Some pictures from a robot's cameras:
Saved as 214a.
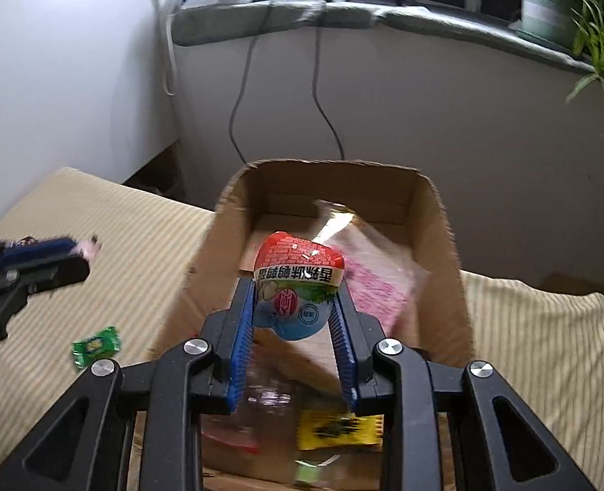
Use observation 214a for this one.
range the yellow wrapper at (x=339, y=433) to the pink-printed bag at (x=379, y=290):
0.092 meters
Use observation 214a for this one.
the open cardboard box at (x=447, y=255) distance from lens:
0.203 meters
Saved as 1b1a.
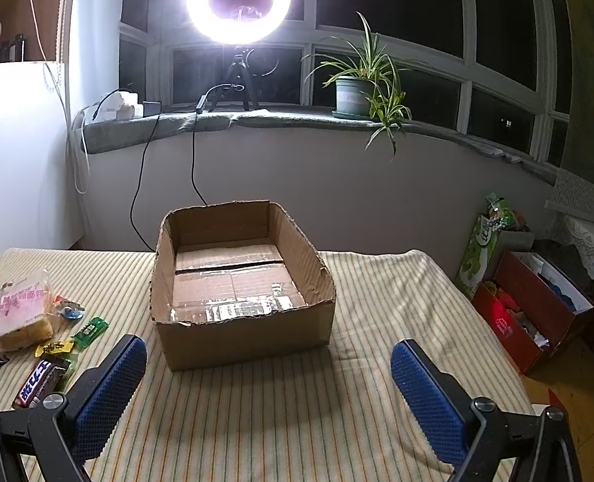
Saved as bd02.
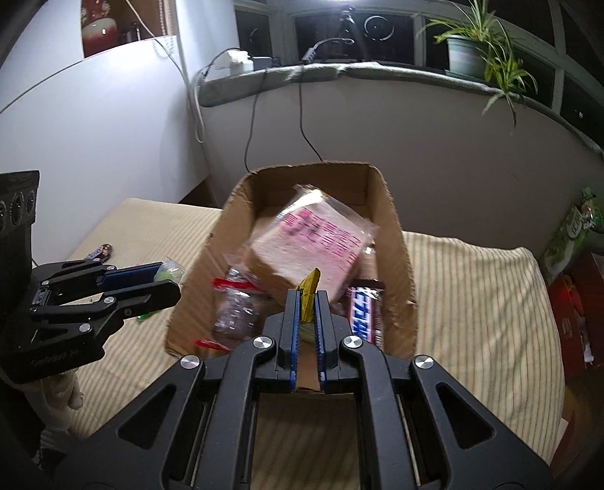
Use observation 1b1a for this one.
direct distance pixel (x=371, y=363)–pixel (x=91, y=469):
0.271 meters
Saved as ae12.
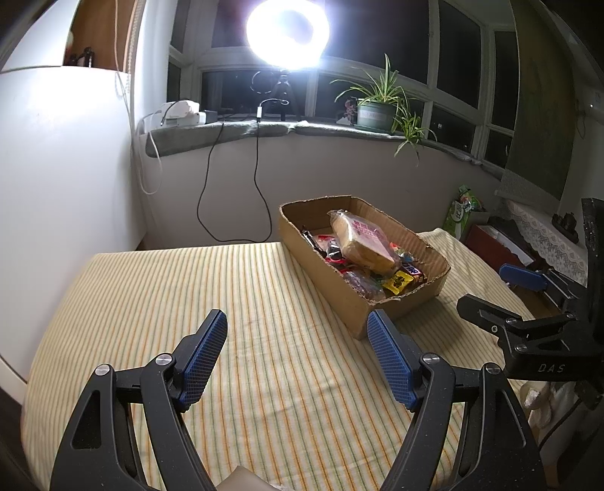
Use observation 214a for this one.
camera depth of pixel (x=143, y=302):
0.246 meters
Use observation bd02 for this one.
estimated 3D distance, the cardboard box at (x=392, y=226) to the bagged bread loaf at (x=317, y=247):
0.073 meters
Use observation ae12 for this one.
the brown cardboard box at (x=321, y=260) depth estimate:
0.281 meters
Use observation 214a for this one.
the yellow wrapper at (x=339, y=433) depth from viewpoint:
0.157 meters
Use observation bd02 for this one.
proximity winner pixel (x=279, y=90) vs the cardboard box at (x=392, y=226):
The cardboard box at (x=392, y=226)
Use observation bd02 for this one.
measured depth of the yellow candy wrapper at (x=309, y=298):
0.123 meters
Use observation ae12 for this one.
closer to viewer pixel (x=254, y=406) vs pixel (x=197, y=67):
Pixel (x=254, y=406)
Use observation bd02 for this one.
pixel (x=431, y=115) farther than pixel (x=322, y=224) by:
0.183 meters
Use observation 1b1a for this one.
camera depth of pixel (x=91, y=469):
0.131 meters
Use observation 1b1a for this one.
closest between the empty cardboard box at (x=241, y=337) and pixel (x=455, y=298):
The empty cardboard box at (x=241, y=337)
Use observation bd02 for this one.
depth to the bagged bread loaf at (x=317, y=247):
0.197 meters
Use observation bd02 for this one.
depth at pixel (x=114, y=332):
0.086 meters
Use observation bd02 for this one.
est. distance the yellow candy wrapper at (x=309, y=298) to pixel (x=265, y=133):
0.545 meters
